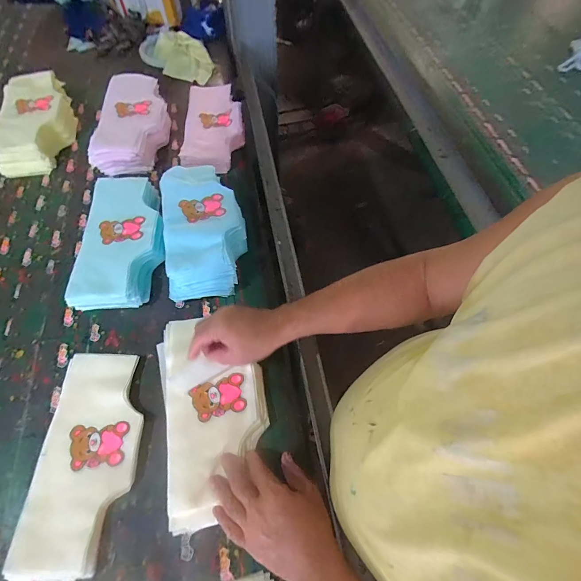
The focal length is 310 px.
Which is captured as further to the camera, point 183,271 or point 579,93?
point 579,93

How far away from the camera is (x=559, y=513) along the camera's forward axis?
0.195 m

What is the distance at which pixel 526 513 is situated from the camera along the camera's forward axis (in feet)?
0.698

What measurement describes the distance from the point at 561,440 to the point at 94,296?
62.9 cm

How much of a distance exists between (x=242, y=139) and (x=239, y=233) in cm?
33.5

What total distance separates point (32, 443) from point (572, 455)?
2.189ft

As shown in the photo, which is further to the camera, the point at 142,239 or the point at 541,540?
the point at 142,239

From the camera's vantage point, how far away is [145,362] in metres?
0.548

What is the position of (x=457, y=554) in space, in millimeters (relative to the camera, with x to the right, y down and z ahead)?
(129, 203, 242)

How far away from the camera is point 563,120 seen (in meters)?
0.939

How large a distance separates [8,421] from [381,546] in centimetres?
58.0

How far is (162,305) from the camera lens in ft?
1.986

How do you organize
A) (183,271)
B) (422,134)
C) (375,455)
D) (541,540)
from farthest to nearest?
(422,134) > (183,271) > (375,455) > (541,540)

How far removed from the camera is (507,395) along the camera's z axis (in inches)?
9.28

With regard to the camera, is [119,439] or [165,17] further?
[165,17]

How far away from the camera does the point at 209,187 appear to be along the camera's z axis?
64.9 centimetres

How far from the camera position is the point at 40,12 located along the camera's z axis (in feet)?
3.991

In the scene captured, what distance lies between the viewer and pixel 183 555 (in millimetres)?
424

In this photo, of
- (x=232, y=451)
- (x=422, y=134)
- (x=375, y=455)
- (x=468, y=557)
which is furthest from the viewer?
(x=422, y=134)

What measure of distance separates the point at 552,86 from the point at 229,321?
4.386 ft

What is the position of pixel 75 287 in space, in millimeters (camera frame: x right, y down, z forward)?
(-380, -5, 555)

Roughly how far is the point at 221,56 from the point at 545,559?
1.292 m

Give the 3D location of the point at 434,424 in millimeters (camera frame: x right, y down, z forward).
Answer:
(131, 121, 286)
